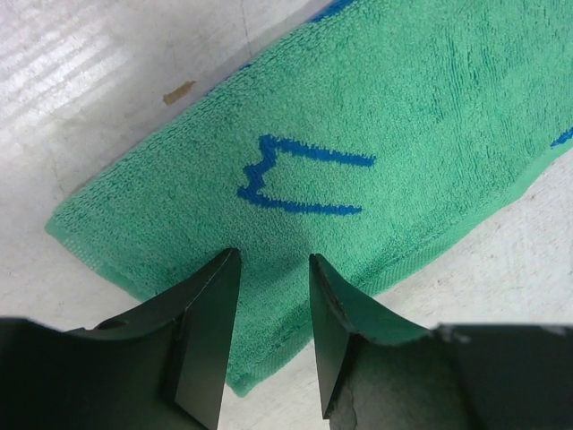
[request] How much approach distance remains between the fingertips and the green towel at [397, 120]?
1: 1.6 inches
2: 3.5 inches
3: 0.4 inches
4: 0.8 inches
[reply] 1
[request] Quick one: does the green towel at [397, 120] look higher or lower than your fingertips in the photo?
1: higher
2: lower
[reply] 1
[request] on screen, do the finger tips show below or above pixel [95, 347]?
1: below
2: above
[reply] 2
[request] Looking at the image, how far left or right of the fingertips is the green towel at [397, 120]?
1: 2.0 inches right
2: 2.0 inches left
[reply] 1
